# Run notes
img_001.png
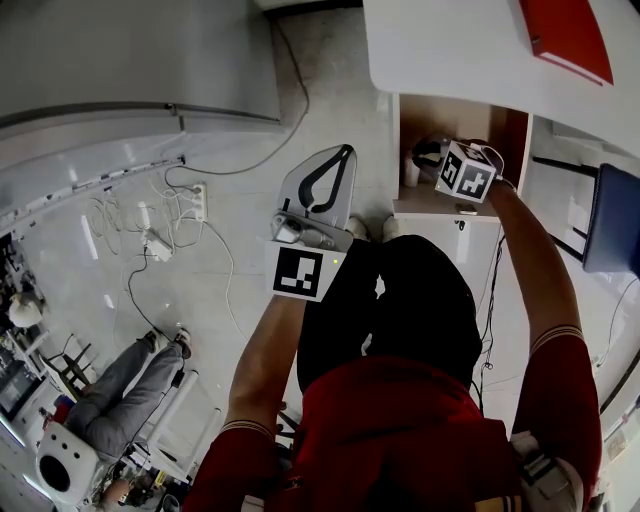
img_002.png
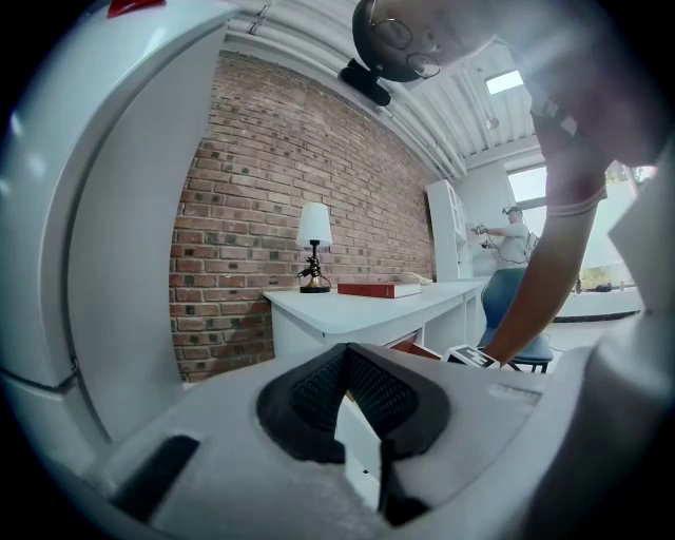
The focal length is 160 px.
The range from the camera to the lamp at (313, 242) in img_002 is 63.9 centimetres.
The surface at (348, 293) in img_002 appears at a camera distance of 54.4 centimetres.
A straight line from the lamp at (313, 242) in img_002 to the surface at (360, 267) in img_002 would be 47.3 centimetres long.
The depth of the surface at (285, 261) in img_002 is 74.8 centimetres.
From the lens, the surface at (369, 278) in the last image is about 108.2 centimetres away.
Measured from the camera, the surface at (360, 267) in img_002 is 103.6 centimetres away.
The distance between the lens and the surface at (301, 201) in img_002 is 81.2 centimetres.
